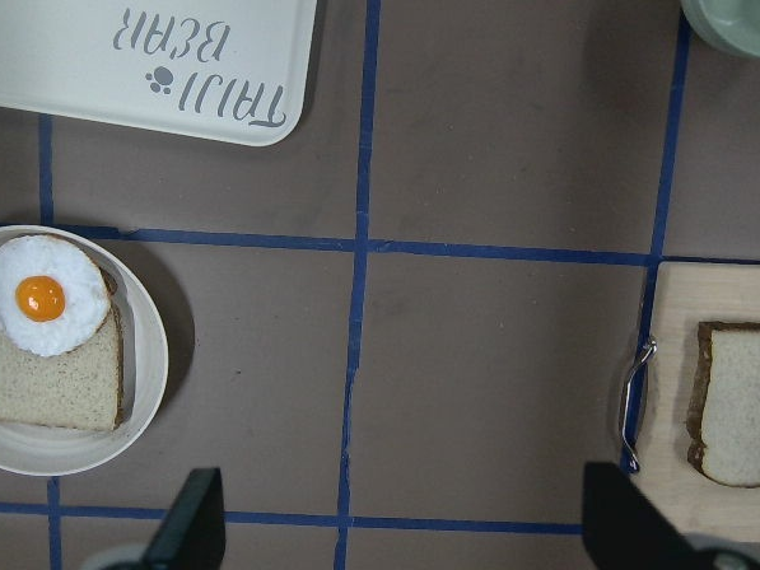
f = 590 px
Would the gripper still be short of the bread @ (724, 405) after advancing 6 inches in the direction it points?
Yep.
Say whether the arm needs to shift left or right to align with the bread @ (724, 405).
Right.
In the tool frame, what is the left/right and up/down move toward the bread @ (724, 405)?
11.1 inches right, 3.5 inches down.
